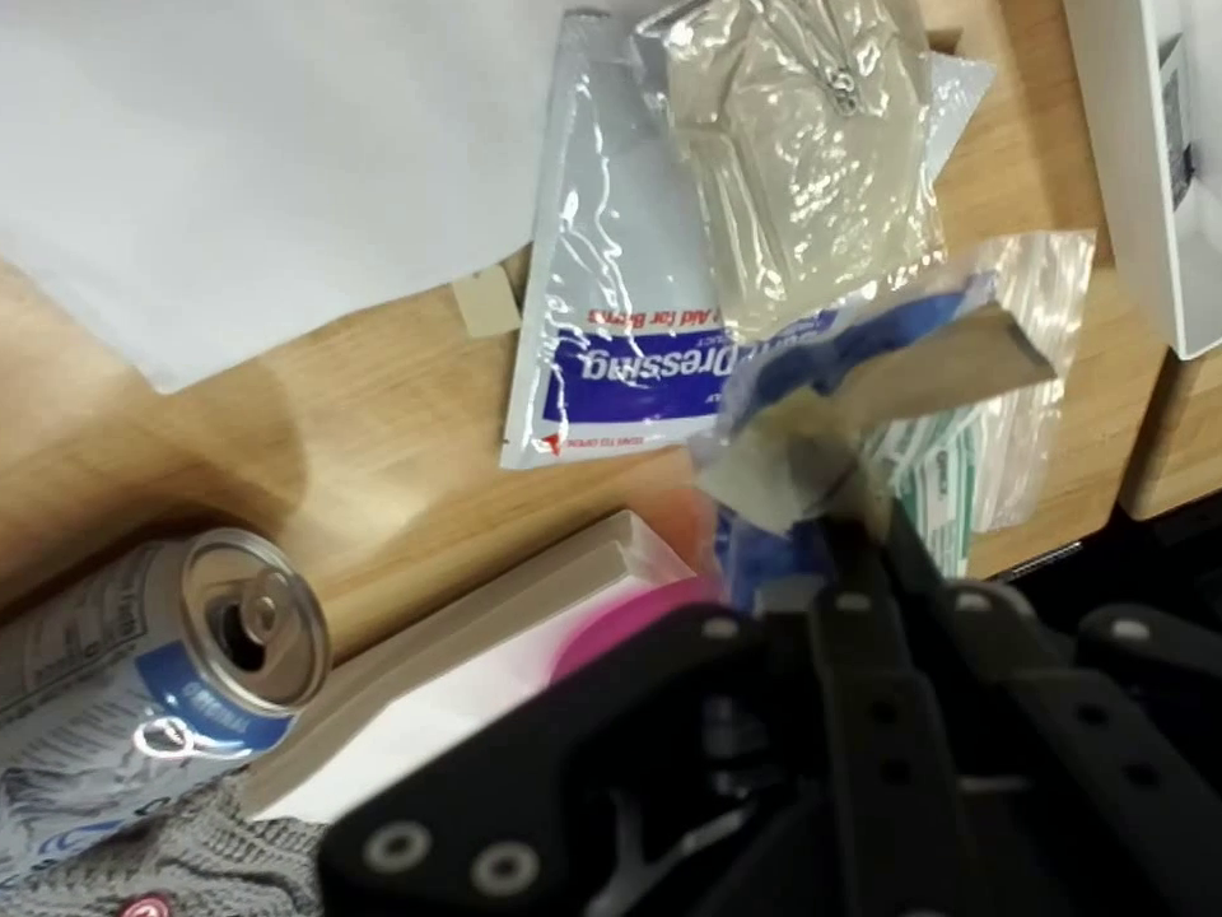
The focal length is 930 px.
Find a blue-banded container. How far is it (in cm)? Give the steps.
Location: (145, 683)
Edge pixels: (25, 615), (134, 820)
Apparent span = sqrt((134 - 25)^2 + (820 - 615)^2) = 232 px
True span: about 6.1 cm
Distance from the camera = focal length * true span / apparent span = 930 * 6.1 / 232 = 24.5 cm
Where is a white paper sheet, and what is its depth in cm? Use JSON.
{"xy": [241, 167], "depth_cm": 18.5}
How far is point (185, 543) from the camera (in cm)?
24.7
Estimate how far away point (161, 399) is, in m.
0.227
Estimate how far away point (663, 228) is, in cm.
22.6
